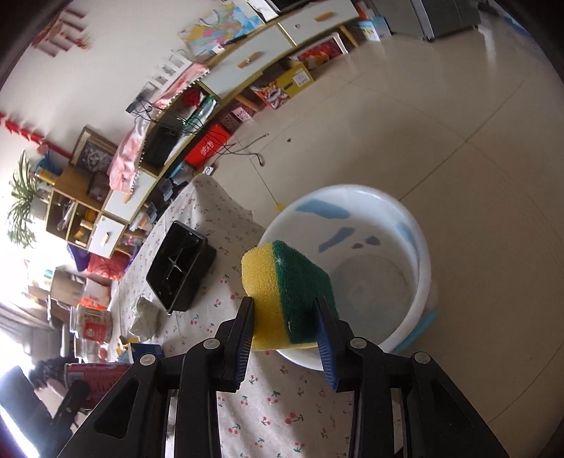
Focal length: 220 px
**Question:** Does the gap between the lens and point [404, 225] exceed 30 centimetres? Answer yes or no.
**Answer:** No

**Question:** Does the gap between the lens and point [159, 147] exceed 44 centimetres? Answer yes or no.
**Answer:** Yes

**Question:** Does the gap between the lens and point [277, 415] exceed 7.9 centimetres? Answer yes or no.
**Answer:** Yes

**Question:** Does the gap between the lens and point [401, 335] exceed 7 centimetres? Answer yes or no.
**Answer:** Yes

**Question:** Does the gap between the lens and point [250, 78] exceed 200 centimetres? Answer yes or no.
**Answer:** No

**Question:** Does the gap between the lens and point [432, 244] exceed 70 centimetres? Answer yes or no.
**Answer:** No

